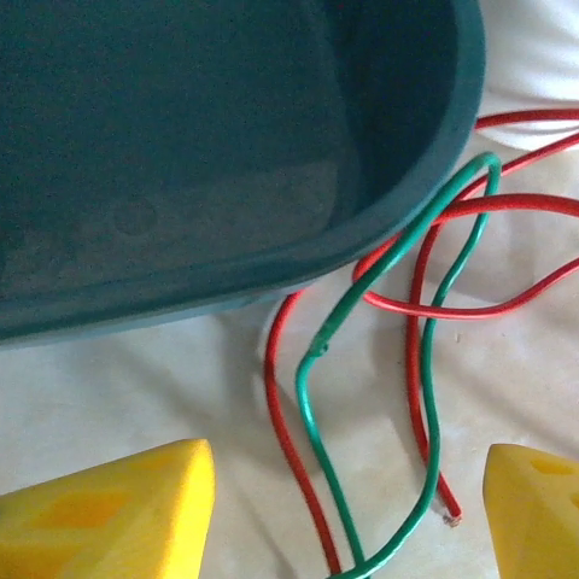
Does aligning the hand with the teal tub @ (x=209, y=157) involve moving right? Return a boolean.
False
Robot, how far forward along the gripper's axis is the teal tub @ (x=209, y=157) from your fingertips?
About 76 millimetres.
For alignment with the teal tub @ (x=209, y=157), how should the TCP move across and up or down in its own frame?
Left: 42 millimetres, up: 46 millimetres.
